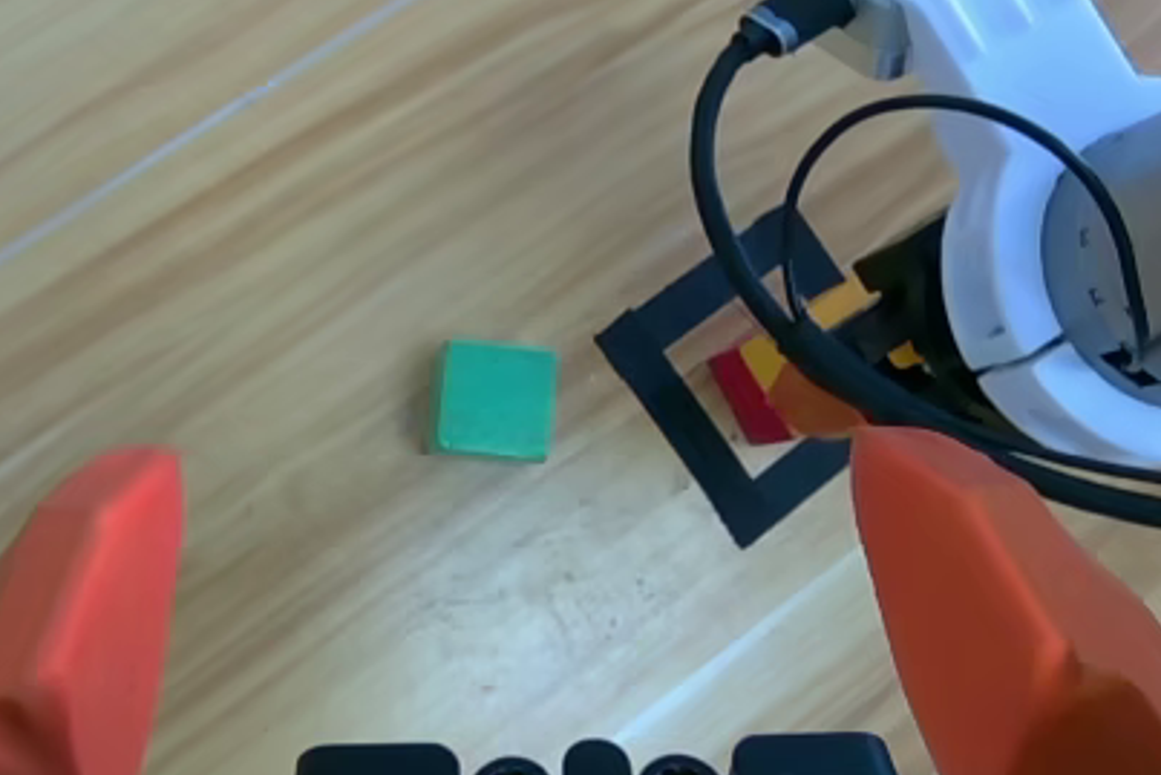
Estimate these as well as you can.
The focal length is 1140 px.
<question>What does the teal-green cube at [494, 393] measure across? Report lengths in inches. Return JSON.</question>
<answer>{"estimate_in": 1.6}</answer>
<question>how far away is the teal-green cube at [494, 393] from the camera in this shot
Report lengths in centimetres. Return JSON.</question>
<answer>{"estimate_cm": 40.1}</answer>
